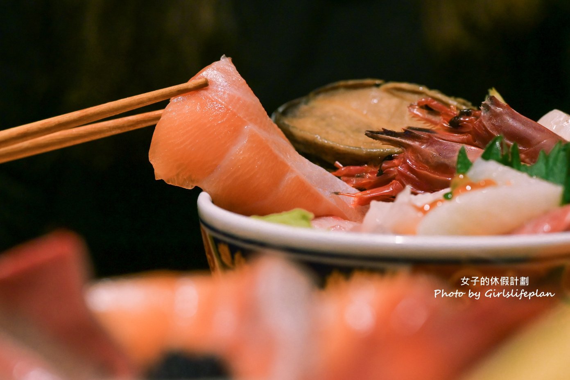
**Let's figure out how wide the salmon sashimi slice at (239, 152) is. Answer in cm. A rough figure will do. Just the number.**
4

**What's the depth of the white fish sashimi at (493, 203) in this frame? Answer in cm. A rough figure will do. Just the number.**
20

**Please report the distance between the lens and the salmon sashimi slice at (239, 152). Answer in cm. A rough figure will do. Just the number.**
25

